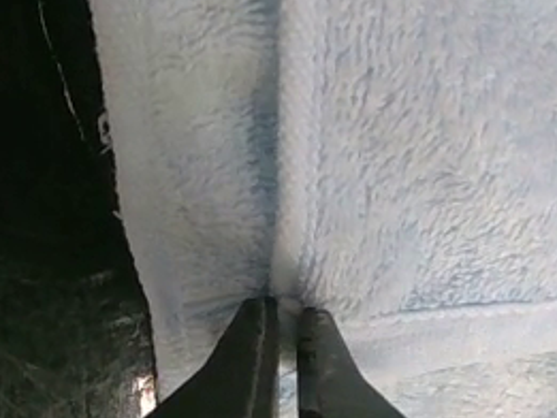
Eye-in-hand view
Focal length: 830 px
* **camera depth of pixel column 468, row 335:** 16.9 cm
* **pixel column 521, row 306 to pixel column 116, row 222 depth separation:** 3.8 cm
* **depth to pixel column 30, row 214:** 12.7 cm
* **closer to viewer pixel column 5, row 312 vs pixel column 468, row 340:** pixel column 5, row 312
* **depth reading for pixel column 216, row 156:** 13.2 cm
